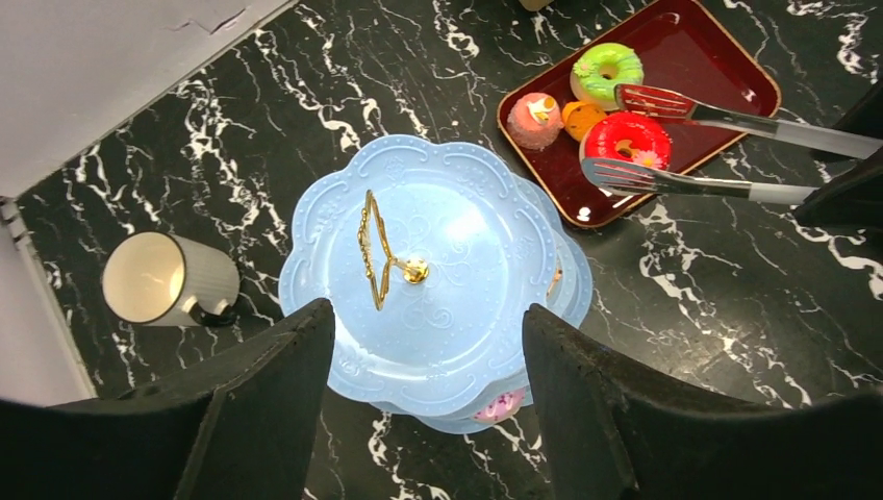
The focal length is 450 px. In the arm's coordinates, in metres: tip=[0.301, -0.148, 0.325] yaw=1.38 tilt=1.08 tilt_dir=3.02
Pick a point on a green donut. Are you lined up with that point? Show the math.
Green donut: at (608, 67)
Going straight down, the gripper lands at: (452, 323)
Gap right in the image ≈ 0.145 m
Gap up in the image ≈ 0.263 m
Image right, in the arm's axes = (cos(yaw), sin(yaw)) = (cos(1.38), sin(1.38)) = (0.190, 0.982)
Image up, in the arm's axes = (-sin(yaw), cos(yaw)) = (-0.982, 0.190)
Move = gap right * image right + gap up * image up = 0.145 * (0.190, 0.982) + 0.263 * (-0.982, 0.190) = (-0.231, 0.192) m
Target = tip + move = (0.301, -0.148) + (-0.231, 0.192) = (0.070, 0.044) m
Length of the move = sqrt((-0.231)^2 + 0.192^2) = 0.300 m
Lined up (within 0.02 m)? 0.300 >= 0.02, so no
